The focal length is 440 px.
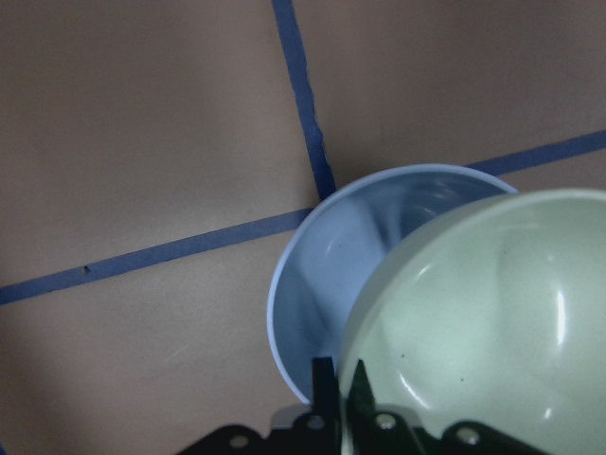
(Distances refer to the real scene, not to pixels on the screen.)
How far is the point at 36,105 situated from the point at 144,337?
136mm

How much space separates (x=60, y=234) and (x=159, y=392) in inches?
4.36

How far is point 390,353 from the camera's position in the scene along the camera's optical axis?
188 millimetres

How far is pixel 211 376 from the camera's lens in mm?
266

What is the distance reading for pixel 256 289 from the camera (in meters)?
0.250

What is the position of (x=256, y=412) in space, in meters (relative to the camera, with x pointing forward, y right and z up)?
(0.276, -0.031, -0.116)

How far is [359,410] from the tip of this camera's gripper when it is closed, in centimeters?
3.9

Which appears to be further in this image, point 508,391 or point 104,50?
point 104,50

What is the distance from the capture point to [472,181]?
20.7 cm

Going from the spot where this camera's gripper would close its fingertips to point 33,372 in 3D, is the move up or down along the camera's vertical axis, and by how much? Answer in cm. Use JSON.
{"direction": "down", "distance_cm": 2.8}

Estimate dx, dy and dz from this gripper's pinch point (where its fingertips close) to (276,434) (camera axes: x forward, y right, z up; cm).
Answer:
(-4.7, -1.9, 0.4)

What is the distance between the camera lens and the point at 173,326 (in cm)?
25.5

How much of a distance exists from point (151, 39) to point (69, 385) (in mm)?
204

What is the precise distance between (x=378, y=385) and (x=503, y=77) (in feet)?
0.530

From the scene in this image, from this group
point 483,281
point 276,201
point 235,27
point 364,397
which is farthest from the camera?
point 276,201

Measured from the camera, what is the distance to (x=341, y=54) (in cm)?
21.4

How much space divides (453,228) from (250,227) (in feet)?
0.415

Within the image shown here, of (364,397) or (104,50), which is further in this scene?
(104,50)

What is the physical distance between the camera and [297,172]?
0.757 feet

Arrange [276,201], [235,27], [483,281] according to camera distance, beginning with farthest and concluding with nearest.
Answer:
1. [276,201]
2. [235,27]
3. [483,281]

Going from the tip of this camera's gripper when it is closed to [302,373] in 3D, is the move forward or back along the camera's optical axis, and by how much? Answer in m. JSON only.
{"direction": "forward", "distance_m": 0.045}

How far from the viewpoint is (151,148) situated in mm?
224

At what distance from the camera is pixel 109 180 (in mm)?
228

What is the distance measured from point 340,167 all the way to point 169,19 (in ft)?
0.354

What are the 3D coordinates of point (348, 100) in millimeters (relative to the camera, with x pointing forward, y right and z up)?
(221, 22, 64)

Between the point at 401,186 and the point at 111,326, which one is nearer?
the point at 401,186

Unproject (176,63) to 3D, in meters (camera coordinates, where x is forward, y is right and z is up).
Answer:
(0.212, -0.062, 0.079)
